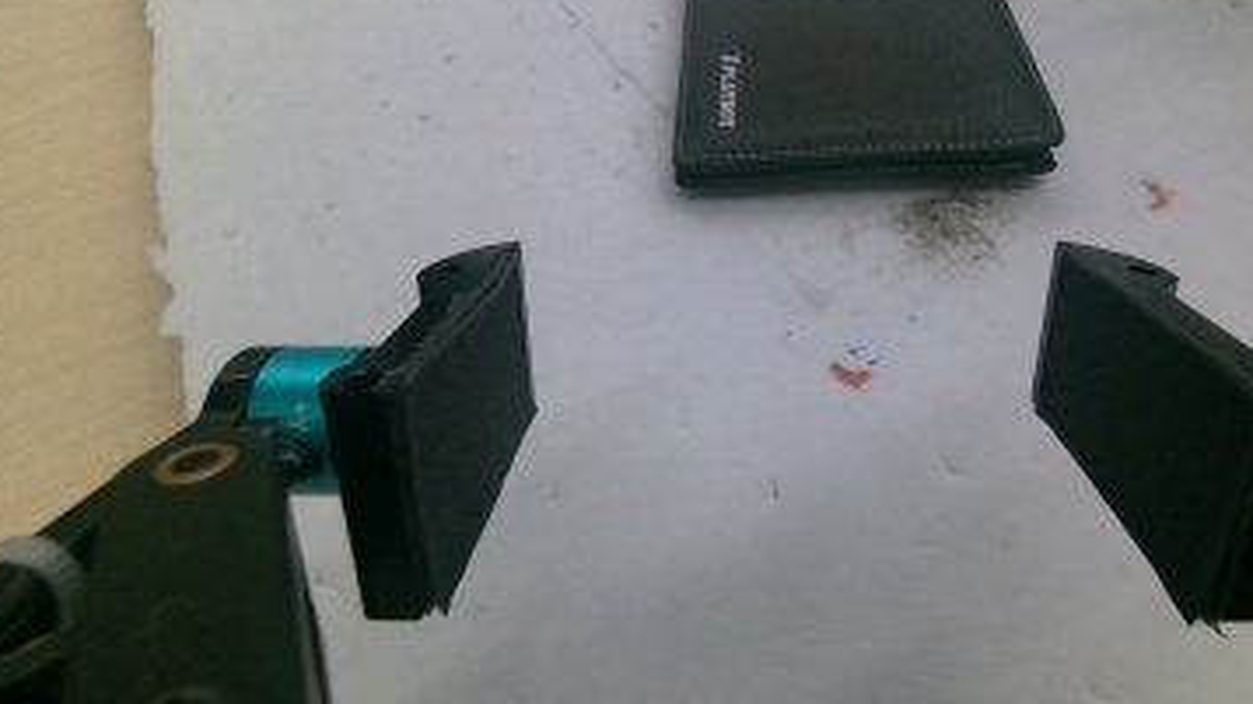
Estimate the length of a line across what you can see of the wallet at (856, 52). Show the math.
True span ≈ 9.7 cm
Edges: (680, 60), (1026, 46)
Apparent span = √((1026 - 680)² + (60 - 46)²) = 346 px
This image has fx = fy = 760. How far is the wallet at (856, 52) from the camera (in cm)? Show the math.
Distance from the camera = focal length × true span / apparent span = 760 × 9.7 / 346 = 21.3 cm
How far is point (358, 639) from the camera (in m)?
0.132
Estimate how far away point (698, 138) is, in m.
0.195
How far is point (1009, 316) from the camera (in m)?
0.171
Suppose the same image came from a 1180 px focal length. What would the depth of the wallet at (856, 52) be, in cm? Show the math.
Distance from the camera = focal length × true span / apparent span = 1180 × 9.7 / 346 = 33.1 cm
